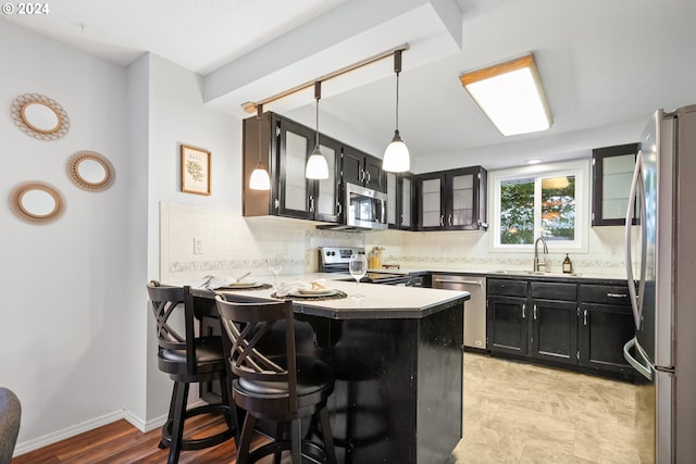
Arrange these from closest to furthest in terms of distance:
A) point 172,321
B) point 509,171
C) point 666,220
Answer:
point 666,220, point 172,321, point 509,171

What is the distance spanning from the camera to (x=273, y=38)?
6.93 feet

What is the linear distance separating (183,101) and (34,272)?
55.2 inches

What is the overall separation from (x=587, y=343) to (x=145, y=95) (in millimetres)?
4182

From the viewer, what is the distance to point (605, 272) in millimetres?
3738

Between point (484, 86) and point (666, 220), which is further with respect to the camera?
point (484, 86)

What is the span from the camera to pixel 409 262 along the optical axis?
16.7 ft

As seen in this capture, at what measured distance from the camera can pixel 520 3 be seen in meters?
1.77

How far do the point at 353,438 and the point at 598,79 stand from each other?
9.62 ft

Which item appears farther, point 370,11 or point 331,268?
point 331,268

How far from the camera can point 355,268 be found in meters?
1.78

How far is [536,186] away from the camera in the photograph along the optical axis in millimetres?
4293

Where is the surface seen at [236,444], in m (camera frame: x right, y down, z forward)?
(-0.62, 1.18, 1.93)

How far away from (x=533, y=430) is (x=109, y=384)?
278 cm

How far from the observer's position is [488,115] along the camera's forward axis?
9.58ft

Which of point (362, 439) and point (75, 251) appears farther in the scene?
point (75, 251)

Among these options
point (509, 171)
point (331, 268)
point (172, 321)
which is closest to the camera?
point (172, 321)

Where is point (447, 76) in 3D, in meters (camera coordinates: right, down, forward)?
(0.73, -1.14, 2.56)

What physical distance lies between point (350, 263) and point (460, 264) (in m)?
3.26

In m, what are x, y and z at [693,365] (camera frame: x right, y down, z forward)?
(1.41, 0.55, 1.42)

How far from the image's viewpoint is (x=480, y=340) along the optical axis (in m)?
3.83

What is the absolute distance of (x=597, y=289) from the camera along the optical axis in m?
3.22

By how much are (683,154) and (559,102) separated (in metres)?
1.74
